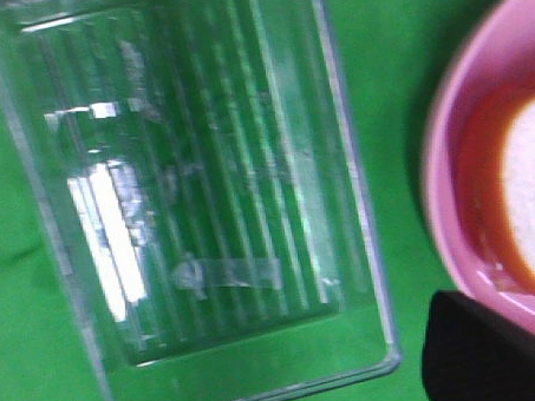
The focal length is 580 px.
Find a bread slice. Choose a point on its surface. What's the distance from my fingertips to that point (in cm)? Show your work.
Where the fingertips would meet: at (199, 336), depth ≈ 12.1 cm
Bread slice: at (517, 176), depth ≈ 24.6 cm
Forward = object depth − fingertip depth = 24.6 − 12.1 = 12.5 cm
Right of the fingertips ≈ 13.3 cm
Down from the fingertips ≈ -3.5 cm
Distance = √(forward² + right² + down²) = √(12.5² + 13.3² + (-3.5)²) = 18.6 cm
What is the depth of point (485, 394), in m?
0.099
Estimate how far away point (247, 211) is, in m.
0.291
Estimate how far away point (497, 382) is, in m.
0.096
